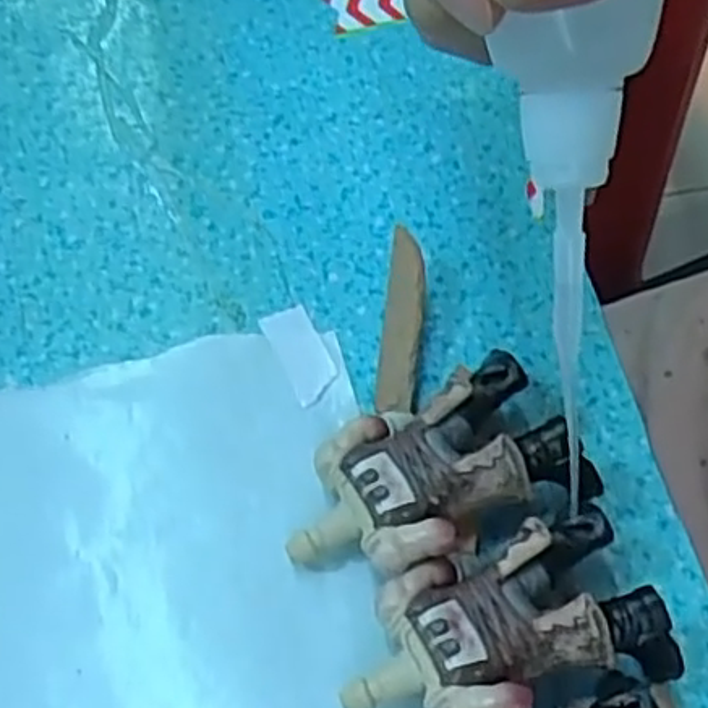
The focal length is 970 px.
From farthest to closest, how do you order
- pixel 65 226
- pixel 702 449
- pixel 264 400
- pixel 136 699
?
pixel 702 449 > pixel 65 226 > pixel 264 400 > pixel 136 699

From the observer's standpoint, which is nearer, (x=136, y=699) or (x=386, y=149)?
(x=136, y=699)

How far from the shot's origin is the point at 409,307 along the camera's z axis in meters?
0.22

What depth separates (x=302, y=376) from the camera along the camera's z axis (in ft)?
0.72

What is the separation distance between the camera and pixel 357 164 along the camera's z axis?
0.25 meters

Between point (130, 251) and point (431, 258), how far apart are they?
73mm

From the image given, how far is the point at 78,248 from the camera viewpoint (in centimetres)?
23.7

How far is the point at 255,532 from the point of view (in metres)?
0.20

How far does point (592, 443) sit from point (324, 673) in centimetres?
7.9

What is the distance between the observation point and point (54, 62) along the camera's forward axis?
26.6cm

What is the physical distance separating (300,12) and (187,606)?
0.560 ft

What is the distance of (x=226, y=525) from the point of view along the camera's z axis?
200mm

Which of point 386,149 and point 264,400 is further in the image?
point 386,149

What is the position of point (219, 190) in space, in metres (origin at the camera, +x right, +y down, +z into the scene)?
(-0.033, -0.041, 0.247)

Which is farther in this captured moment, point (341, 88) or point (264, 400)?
point (341, 88)

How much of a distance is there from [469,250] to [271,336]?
5.4 centimetres

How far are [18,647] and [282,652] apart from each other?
51 mm

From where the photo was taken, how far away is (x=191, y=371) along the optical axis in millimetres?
219

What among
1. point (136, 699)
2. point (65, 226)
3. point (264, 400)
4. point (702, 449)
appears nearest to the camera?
point (136, 699)

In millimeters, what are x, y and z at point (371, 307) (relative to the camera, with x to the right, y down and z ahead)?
(4, -11, 232)

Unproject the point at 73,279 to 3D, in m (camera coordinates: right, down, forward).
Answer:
(-0.066, -0.017, 0.233)

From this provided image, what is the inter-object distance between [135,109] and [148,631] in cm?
13.7

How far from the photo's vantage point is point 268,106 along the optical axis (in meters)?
0.26
